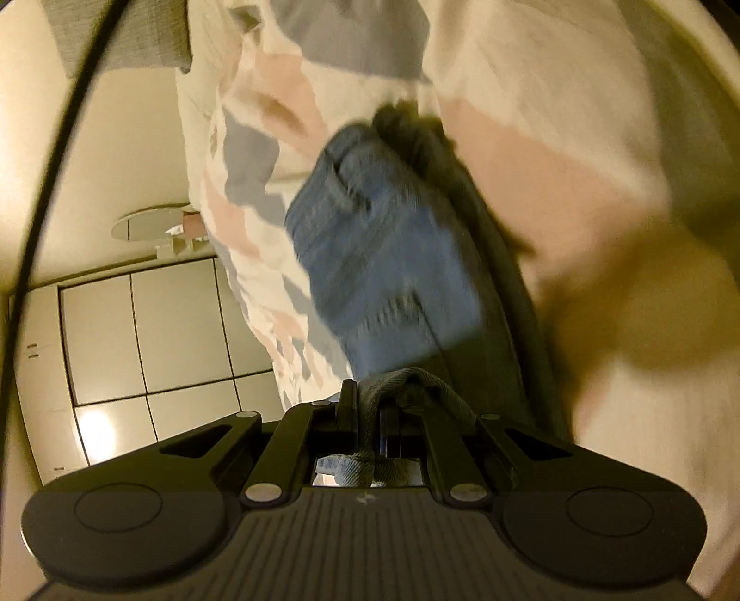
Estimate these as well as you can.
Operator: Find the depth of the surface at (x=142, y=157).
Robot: In camera coordinates, the surface at (x=142, y=157) has a depth of 103.5 centimetres.
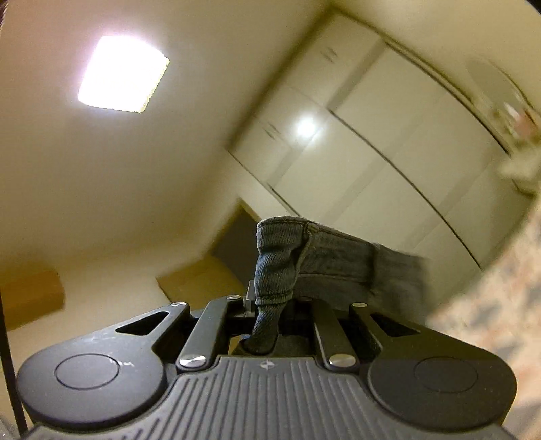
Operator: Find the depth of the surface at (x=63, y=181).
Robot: In camera coordinates, the surface at (x=63, y=181) has a depth of 128.6 centimetres.
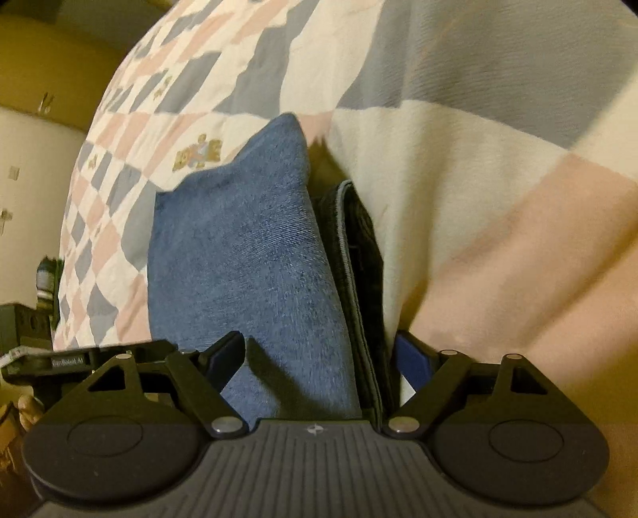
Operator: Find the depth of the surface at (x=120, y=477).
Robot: In camera coordinates, the surface at (x=120, y=477) has a depth of 3.3 centimetres.
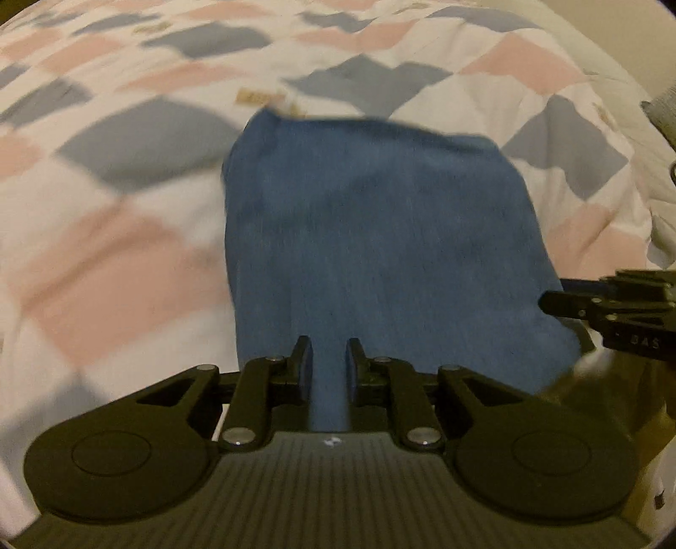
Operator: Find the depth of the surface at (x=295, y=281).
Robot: In camera coordinates, the surface at (x=295, y=281) has a depth of 16.7 centimetres.
